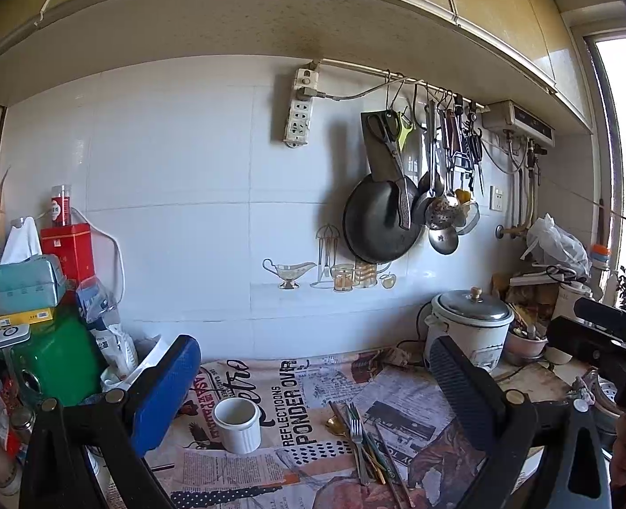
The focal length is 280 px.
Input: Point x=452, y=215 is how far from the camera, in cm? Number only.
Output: 67.1
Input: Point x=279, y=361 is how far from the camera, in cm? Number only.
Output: 67.4
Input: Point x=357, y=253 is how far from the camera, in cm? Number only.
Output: 67.2
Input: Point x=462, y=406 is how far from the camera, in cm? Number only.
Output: 7.6
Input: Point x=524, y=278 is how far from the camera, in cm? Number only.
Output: 77.3
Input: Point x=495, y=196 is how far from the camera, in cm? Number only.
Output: 80.4
